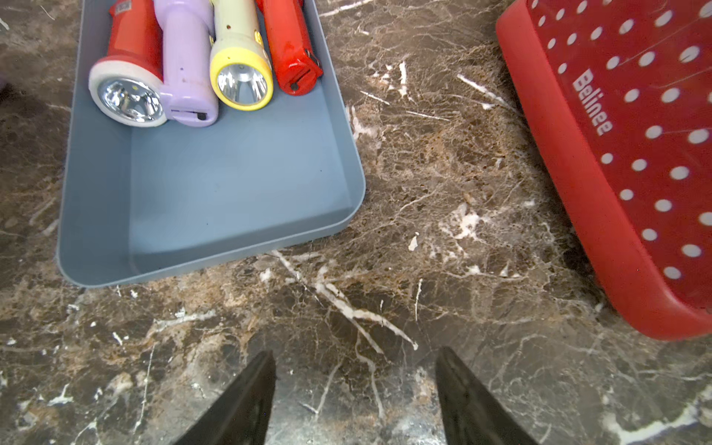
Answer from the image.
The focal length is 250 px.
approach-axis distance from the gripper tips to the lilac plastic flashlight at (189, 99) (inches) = 5.4
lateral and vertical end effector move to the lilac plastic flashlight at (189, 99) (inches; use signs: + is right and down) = (-4.9, -3.2)
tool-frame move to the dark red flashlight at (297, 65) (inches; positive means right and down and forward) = (-1.9, -4.0, 6.6)
